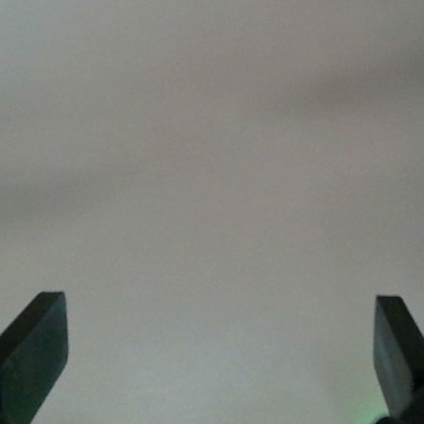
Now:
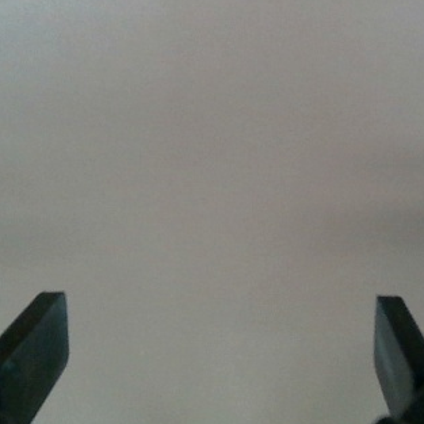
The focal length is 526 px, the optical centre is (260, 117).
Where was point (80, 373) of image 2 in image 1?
[238, 343]
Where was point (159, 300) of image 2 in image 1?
[308, 259]
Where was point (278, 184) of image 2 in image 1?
out of view
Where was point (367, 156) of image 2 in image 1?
out of view
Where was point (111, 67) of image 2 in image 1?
[203, 14]
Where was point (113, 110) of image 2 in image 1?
[216, 66]
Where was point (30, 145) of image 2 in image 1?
[128, 128]
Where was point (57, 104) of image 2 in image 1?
[148, 74]
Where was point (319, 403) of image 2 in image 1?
out of view
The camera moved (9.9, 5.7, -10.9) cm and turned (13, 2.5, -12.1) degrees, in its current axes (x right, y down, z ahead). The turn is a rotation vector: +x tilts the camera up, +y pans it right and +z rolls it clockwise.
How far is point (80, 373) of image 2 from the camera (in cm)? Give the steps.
In image 1: (238, 343)
Lens distortion: small
Without the rotation = (238, 343) rotated by (-13, -2.5, 12.1) degrees = (143, 489)
Parallax in y = 489 - 373 = 116 px
Pixels from centre = 489 - 117 = 372 px
Depth = (focal length * move down - pixels from centre * move ahead) / parallax = (526 * 5.7 - 372 * (-10.9)) / 116 = (2998.2 - (-4054.8)) / 116 = 7053 / 116 = 60.8 cm
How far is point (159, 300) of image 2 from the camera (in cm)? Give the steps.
In image 1: (308, 259)
Lens distortion: small
Without the rotation = (308, 259) rotated by (-13, -2.5, 12.1) degrees = (241, 402)
Parallax in y = 402 - 300 = 102 px
Pixels from centre = 402 - 117 = 285 px
Depth = (focal length * move down - pixels from centre * move ahead) / parallax = (526 * 5.7 - 285 * (-10.9)) / 102 = (2998.2 - (-3106.5)) / 102 = 6104.7 / 102 = 59.9 cm
